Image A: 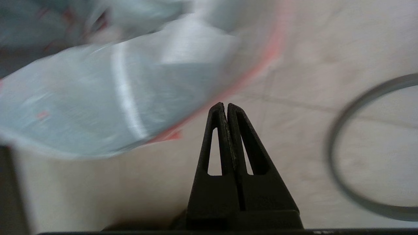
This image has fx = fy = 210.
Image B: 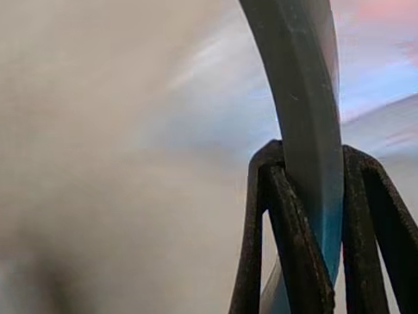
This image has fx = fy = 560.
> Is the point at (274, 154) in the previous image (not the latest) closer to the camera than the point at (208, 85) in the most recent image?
Yes.
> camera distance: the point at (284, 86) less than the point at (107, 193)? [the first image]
Yes.
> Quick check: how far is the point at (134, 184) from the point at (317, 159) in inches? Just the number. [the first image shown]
16.7
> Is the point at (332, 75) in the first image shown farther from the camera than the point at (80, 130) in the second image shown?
No.
